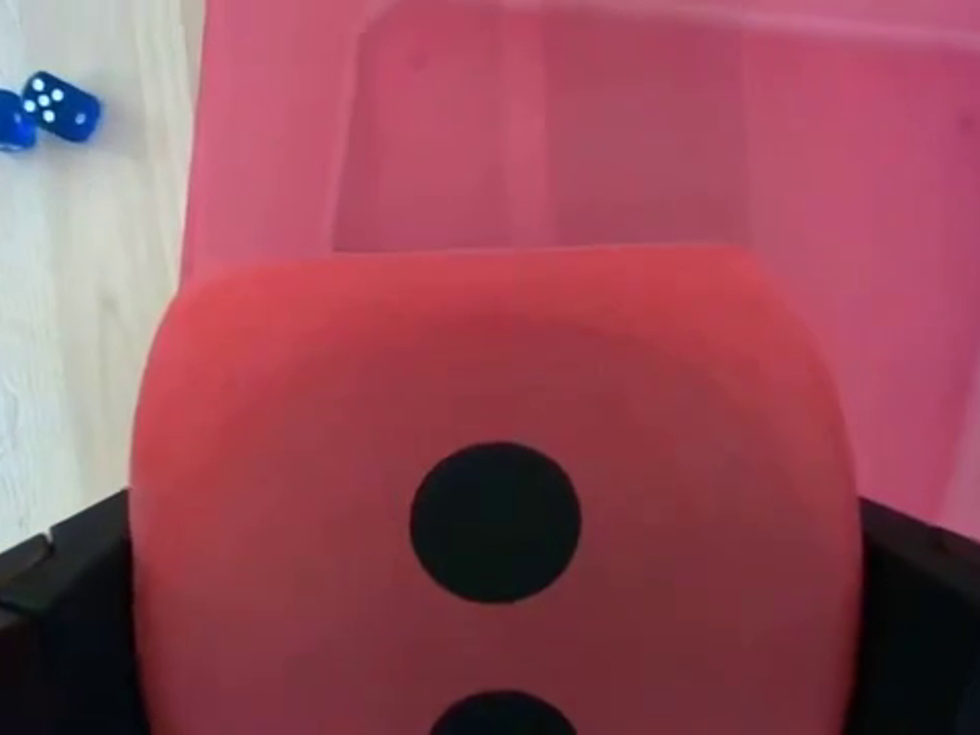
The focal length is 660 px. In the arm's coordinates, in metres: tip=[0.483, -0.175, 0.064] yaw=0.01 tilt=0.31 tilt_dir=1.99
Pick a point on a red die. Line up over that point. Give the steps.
Red die: pixel (491, 491)
Where the gripper would land: (475, 477)
Offset right in the picture ≈ 0.003 m
Offset up in the picture ≈ 0.010 m (measured parallel to the ground, though from here the point appears below the landing spot)
Picture right, in the arm's axes = (cos(yaw), sin(yaw)) = (cos(0.01), sin(0.01)) = (1.000, 0.010)
Picture up, in the arm's axes = (-sin(yaw), cos(yaw)) = (-0.010, 1.000)
Move = offset right * picture right + offset up * picture up = 0.003 * (1.000, 0.010) + 0.010 * (-0.010, 1.000) = (0.003, 0.010) m
New position = tip + move = (0.483, -0.175) + (0.003, 0.010) = (0.486, -0.165) m
Length of the move = sqrt(0.003^2 + 0.010^2) = 0.010 m
Lined up already (within 0.02 m)? 0.010 < 0.02, so yes
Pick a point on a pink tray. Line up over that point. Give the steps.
Pink tray: pixel (682, 141)
Where the gripper would land: (475, 477)
Offset right in the picture ≈ 0.049 m
Offset up in the picture ≈ 0.071 m
Picture right, in the arm's axes = (cos(yaw), sin(yaw)) = (cos(0.01), sin(0.01)) = (1.000, 0.010)
Picture up, in the arm's axes = (-sin(yaw), cos(yaw)) = (-0.010, 1.000)
Move = offset right * picture right + offset up * picture up = 0.049 * (1.000, 0.010) + 0.071 * (-0.010, 1.000) = (0.048, 0.071) m
New position = tip + move = (0.483, -0.175) + (0.048, 0.071) = (0.531, -0.104) m
Length of the move = sqrt(0.048^2 + 0.071^2) = 0.086 m
Lined up already (within 0.02 m)? 0.086 >= 0.02, so no
